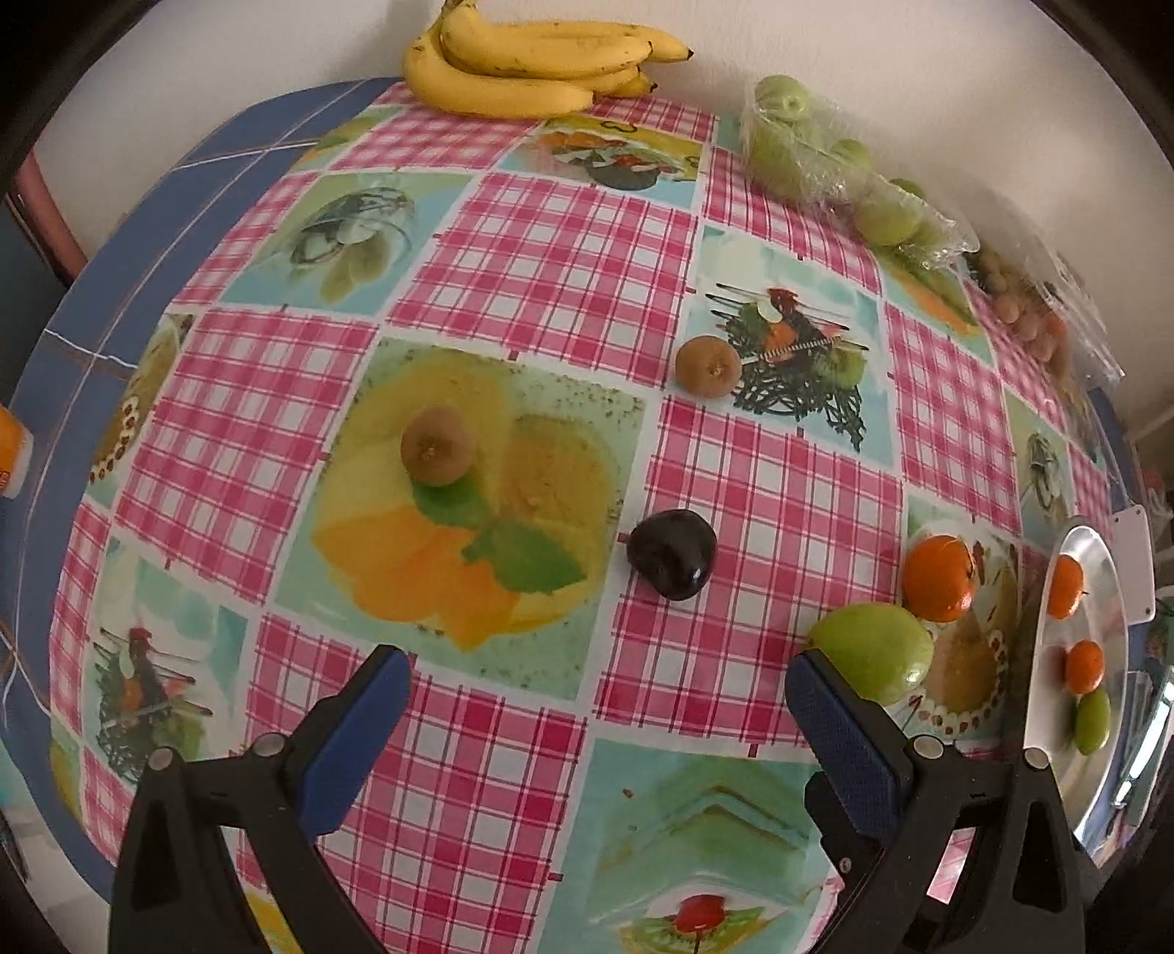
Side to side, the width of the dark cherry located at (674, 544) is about 28 millimetres.
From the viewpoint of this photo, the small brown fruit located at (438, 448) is 132 millimetres away.
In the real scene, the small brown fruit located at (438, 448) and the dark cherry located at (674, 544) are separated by 78 millimetres, point to point.
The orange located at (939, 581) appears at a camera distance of 139 millimetres.
